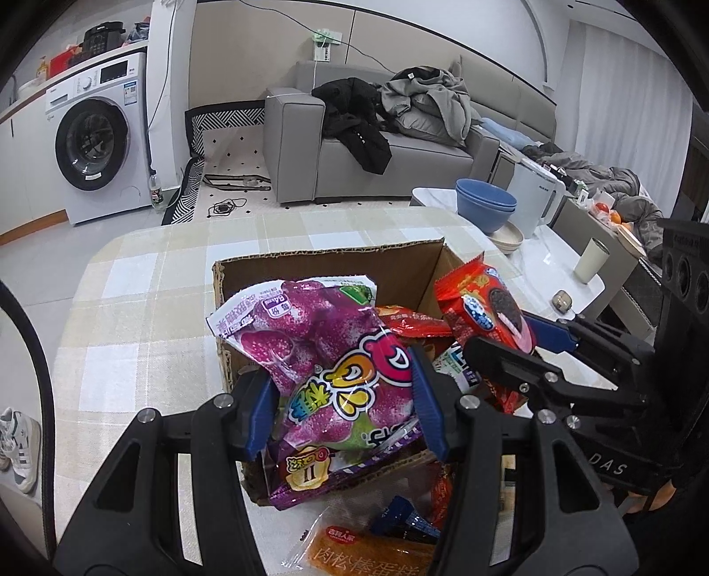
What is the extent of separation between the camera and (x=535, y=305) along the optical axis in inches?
17.38

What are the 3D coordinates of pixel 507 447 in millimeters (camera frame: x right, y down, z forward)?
(50, 53, 64)

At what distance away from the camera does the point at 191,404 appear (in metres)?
0.23

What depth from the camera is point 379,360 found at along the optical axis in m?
0.11

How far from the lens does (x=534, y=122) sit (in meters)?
2.75

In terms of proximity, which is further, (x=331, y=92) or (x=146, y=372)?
(x=331, y=92)

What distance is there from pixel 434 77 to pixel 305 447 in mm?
2457

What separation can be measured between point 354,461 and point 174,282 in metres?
0.37

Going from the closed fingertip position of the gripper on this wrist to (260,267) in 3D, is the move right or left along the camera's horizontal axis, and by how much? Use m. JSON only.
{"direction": "left", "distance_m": 0.076}

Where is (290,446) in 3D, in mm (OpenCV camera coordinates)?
(-25, 69, 98)

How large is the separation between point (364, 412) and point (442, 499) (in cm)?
18.9

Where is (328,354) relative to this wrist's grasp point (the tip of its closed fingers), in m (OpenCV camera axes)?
(-0.009, -0.004, -0.016)

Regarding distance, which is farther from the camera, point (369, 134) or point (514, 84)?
point (514, 84)

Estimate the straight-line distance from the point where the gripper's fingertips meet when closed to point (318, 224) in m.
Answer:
0.41

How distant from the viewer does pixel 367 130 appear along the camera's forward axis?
1.42 meters

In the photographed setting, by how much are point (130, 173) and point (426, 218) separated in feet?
5.67

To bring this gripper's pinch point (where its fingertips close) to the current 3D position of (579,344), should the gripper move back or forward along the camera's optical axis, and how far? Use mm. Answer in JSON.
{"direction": "forward", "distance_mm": 53}

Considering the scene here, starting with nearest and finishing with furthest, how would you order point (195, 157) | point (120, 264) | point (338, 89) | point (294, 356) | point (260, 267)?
point (294, 356)
point (260, 267)
point (120, 264)
point (338, 89)
point (195, 157)

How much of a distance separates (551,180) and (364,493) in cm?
112.5

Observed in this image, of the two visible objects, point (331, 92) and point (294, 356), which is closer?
point (294, 356)

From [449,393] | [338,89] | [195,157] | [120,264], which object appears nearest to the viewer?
[449,393]

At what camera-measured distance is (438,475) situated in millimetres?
202

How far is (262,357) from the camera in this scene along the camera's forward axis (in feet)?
0.33

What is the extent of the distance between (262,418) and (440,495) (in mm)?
221

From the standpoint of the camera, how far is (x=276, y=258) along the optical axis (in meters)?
0.23

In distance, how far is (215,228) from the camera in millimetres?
451

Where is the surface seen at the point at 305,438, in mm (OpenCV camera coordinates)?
(-18, 65, 99)
